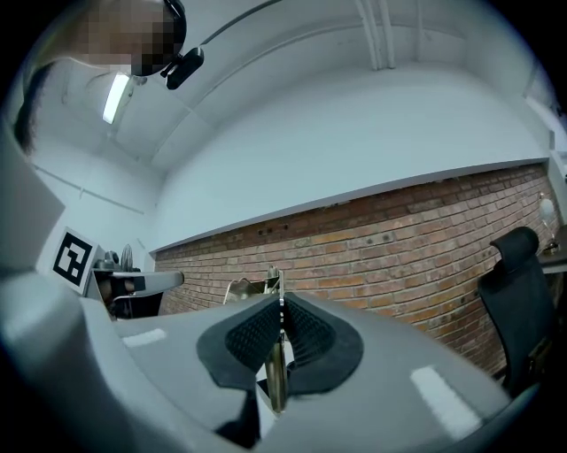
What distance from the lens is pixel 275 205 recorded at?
768 millimetres

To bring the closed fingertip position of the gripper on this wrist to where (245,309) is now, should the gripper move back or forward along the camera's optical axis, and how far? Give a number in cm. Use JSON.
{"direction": "back", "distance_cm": 3.5}

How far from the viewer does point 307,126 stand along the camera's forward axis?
2.767ft

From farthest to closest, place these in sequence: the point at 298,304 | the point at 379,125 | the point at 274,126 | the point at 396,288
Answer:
the point at 274,126
the point at 379,125
the point at 396,288
the point at 298,304

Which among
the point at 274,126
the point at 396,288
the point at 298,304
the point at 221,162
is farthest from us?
the point at 221,162

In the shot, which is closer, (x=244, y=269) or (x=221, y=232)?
(x=244, y=269)

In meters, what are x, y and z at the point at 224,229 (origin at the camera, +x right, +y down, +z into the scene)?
(-0.459, 0.015, 0.987)

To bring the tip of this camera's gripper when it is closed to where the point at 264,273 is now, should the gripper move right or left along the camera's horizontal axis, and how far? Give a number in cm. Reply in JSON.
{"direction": "left", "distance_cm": 12.0}

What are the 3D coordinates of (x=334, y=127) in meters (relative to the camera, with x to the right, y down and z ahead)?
(0.335, -0.665, 0.743)

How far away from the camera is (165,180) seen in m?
2.330

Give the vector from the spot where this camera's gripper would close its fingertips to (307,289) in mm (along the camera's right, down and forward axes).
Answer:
(137, 288, 587)

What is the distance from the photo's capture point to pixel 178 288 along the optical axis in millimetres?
1275

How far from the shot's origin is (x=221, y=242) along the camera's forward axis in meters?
1.092

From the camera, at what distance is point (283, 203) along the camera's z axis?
74.9 cm

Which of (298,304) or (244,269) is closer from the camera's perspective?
(298,304)

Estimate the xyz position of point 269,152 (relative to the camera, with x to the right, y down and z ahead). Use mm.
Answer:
(-107, -565, 930)

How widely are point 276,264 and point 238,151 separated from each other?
41.84 inches

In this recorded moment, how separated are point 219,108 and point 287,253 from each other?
220.2 cm

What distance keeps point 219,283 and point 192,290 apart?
0.460m

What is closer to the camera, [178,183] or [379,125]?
[379,125]

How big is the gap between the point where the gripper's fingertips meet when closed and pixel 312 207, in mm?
674

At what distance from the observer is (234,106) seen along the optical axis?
1.464 metres

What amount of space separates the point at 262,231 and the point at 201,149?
1.755 metres

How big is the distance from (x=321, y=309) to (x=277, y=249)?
77.7cm

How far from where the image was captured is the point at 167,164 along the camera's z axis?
219.7cm

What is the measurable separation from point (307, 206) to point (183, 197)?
1.595 metres

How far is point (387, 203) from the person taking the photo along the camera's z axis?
24.52 inches
